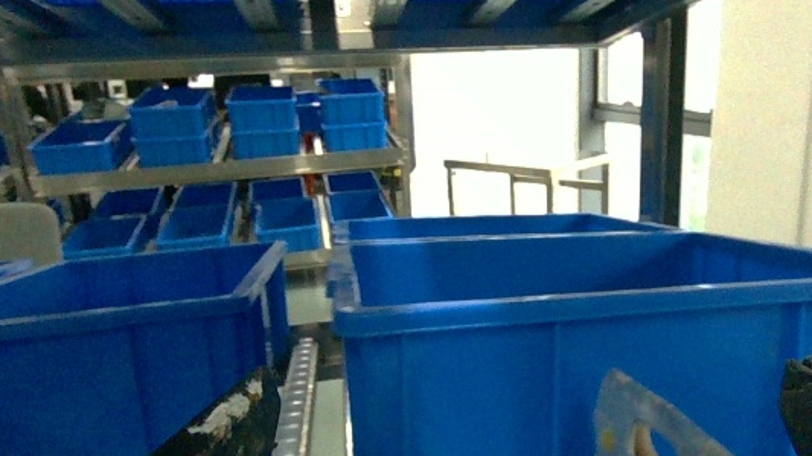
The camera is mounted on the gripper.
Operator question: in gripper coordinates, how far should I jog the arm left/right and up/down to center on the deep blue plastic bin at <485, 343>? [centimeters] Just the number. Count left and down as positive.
(0.8, 18.4)
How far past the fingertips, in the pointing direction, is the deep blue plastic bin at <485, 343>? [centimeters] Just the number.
23.3
